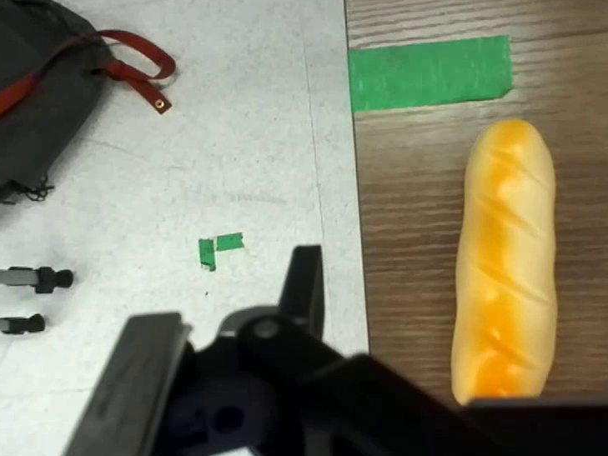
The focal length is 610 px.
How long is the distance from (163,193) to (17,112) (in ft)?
0.776

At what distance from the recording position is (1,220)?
1.091 m

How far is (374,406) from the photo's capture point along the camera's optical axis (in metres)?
0.086

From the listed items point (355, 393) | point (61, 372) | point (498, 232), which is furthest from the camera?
point (61, 372)

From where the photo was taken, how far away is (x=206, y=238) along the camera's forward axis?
1.007m

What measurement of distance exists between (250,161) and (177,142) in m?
0.126

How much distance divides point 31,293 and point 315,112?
1.824 ft

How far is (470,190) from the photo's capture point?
0.206m

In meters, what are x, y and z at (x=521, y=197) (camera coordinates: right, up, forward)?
(0.071, 0.010, 0.193)

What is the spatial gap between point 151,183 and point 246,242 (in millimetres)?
185

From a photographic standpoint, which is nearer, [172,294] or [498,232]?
[498,232]

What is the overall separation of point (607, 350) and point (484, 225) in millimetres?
70

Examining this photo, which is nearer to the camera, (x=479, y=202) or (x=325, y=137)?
(x=479, y=202)

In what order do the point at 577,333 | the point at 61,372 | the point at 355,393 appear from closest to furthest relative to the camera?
the point at 355,393 → the point at 577,333 → the point at 61,372

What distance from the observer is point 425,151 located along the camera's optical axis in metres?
0.229

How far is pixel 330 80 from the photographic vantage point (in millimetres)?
953

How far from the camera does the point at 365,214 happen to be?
233mm

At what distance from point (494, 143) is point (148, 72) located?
900mm

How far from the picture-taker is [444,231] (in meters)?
0.227

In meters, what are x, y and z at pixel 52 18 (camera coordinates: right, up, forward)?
(-0.384, 0.324, 0.990)

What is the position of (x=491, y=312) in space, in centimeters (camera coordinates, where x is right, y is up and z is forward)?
(5.9, -2.7, 18.8)

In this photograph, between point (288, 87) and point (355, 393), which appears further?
point (288, 87)

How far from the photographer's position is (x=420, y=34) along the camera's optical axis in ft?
0.752
